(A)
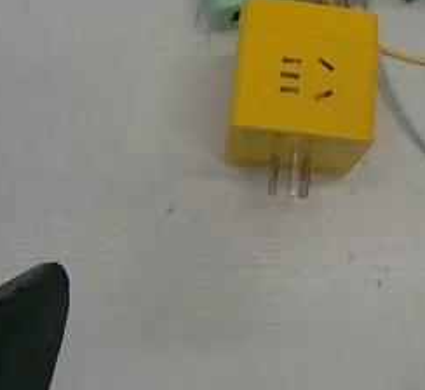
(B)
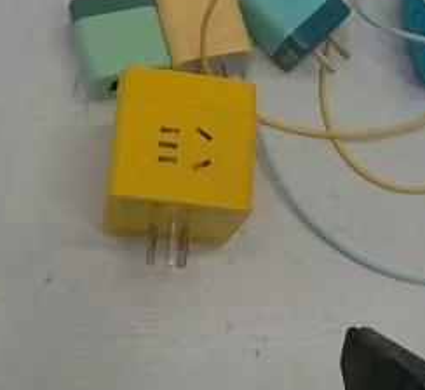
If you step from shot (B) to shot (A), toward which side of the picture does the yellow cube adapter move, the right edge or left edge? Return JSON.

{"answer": "right edge"}

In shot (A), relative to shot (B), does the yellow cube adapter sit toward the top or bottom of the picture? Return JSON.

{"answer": "top"}

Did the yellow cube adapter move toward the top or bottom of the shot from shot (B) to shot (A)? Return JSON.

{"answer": "top"}

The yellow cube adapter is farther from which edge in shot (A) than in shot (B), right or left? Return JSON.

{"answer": "left"}

